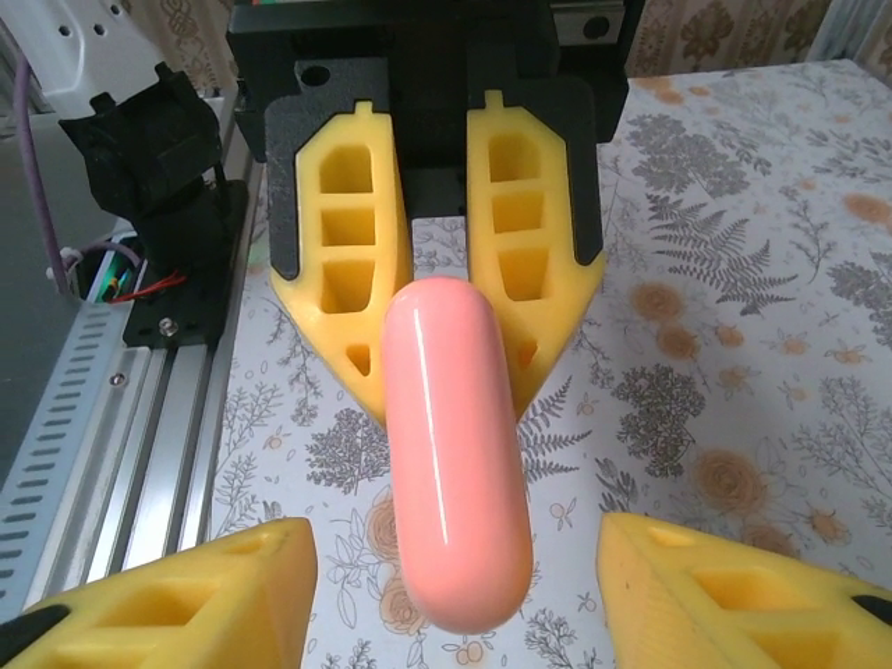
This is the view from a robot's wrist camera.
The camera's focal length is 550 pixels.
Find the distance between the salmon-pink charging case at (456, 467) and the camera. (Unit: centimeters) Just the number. 8.0
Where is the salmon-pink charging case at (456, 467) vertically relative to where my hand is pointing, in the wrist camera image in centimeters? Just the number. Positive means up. +2.0
